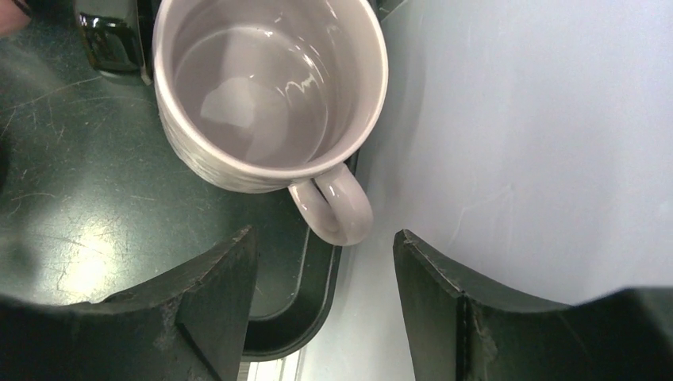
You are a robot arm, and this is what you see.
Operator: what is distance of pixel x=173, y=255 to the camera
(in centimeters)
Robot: Approx. 19.5 cm
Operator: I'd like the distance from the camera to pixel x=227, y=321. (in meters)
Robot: Approx. 0.106 m
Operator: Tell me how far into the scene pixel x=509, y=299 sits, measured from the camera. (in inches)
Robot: Approx. 2.8 in
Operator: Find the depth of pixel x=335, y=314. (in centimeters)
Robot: Approx. 22.5 cm
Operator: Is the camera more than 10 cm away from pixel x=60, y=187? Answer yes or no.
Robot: Yes
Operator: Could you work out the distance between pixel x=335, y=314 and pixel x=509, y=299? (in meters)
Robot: Approx. 0.167 m
